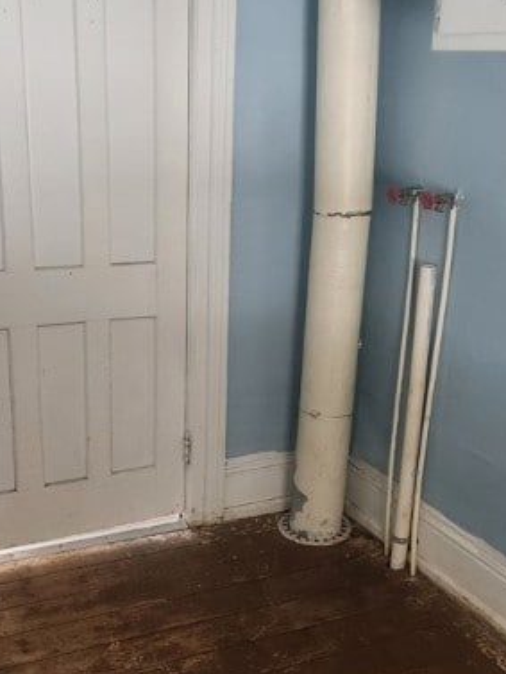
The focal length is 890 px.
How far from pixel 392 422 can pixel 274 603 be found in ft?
2.30

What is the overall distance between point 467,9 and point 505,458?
1145mm

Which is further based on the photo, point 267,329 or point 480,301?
point 267,329

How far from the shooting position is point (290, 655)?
232 cm

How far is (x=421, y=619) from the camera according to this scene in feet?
8.19

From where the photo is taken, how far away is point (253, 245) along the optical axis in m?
2.85

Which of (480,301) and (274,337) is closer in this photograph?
(480,301)

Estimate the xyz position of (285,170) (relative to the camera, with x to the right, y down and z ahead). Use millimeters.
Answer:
(101, -520, 2822)

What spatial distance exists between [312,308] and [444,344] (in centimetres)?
43

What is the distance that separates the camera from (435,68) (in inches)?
99.9

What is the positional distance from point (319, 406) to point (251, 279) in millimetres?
460

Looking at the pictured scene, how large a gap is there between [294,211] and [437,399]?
754 millimetres

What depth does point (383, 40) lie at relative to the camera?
2746 millimetres

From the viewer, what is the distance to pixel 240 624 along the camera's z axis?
245cm

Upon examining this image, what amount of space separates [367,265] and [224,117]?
66cm

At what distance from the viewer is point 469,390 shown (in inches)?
98.8

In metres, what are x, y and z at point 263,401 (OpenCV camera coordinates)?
(0.04, 0.22, 3.02)

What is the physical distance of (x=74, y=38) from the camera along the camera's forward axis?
2.44 meters

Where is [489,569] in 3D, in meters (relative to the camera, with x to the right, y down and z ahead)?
(0.66, 0.65, 2.49)

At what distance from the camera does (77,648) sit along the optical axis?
7.65 ft
